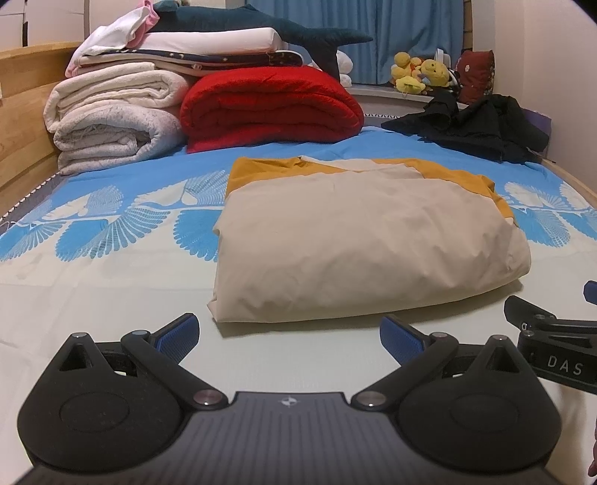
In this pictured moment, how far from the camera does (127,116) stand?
0.689 metres

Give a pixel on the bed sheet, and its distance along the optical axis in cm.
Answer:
(93, 298), 30.7 cm

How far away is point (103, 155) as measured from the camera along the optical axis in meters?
0.765

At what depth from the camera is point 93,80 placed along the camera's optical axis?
65.5 centimetres

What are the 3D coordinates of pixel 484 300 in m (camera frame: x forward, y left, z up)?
(0.274, -0.230, -0.060)

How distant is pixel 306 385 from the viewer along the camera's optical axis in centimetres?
21.3

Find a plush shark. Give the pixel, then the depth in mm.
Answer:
(261,22), 747 mm

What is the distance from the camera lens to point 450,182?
0.300 m

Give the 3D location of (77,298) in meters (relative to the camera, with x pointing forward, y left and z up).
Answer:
(0.304, 0.305, -0.069)

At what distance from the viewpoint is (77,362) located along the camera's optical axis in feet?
0.230

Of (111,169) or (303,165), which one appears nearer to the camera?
(303,165)

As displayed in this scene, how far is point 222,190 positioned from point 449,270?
450 millimetres

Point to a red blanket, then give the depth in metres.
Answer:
(269,108), 0.745 metres

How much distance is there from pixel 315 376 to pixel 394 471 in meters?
0.196

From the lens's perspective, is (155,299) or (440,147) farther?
(440,147)

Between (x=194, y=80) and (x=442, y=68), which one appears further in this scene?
(x=442, y=68)

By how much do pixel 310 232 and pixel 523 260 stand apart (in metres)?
0.270

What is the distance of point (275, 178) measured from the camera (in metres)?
0.380

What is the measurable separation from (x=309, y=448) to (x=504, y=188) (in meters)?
0.780

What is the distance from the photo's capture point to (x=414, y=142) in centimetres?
84.7
